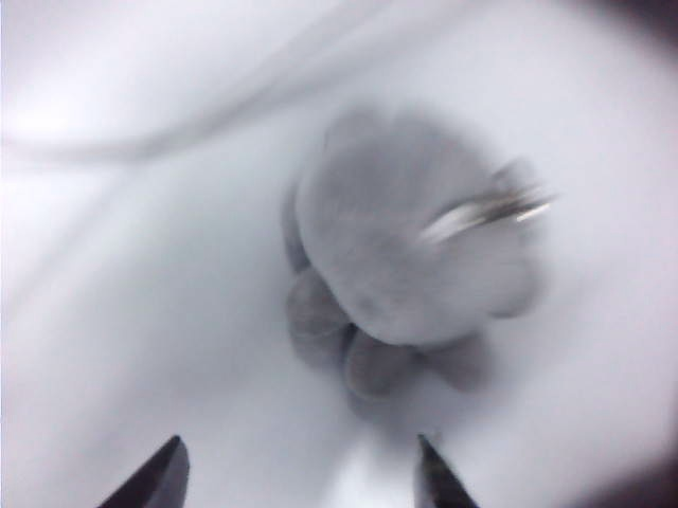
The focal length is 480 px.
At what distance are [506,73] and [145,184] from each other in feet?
0.399

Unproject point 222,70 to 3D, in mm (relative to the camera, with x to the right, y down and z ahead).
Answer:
(-39, -58, 154)

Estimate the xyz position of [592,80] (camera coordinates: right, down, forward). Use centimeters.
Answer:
(8.2, -5.7, 16.0)

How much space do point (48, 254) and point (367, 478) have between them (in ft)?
0.401

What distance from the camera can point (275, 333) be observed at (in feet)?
0.504

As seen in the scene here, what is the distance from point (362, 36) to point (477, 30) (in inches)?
1.48

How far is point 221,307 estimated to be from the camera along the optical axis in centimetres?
15.3

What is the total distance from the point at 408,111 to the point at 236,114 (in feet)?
0.181

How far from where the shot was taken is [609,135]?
16.0 cm

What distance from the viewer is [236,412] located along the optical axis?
0.153m

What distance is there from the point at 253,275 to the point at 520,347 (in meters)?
0.090

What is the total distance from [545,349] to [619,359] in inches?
0.99

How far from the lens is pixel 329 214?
11.1 centimetres

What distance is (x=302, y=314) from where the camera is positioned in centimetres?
15.4

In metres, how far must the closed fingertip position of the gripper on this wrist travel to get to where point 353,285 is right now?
0.036

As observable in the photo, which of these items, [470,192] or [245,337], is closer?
[470,192]

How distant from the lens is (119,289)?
0.497ft

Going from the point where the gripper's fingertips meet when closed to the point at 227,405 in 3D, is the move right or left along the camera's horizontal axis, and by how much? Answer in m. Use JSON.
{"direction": "left", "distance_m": 0.028}

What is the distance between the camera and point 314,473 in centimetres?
15.3

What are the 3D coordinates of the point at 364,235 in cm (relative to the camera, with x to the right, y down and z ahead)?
(0.4, -0.4, 10.7)

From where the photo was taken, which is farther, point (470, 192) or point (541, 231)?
point (541, 231)

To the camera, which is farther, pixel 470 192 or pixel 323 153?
pixel 323 153

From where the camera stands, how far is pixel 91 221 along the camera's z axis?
0.151m

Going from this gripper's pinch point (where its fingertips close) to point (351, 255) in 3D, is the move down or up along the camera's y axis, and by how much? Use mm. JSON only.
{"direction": "up", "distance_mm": 36}

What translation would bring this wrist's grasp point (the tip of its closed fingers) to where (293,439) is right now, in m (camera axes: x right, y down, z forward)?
(-0.007, 0.022, 0.058)
